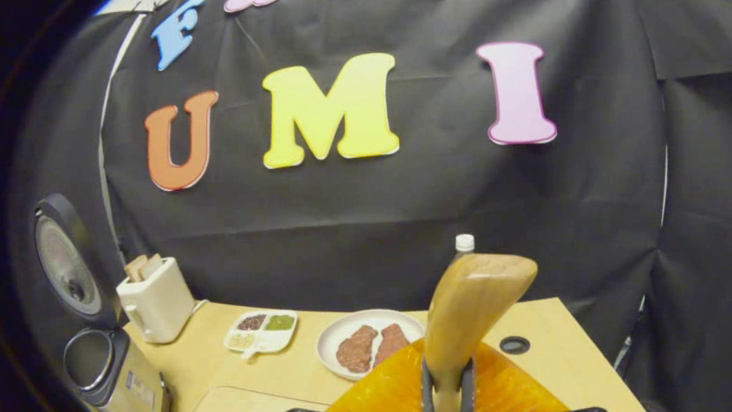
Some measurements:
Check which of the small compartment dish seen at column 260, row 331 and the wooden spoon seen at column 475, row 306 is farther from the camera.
The small compartment dish.
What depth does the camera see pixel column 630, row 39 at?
43.5 cm.
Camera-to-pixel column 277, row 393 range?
37.9 cm.
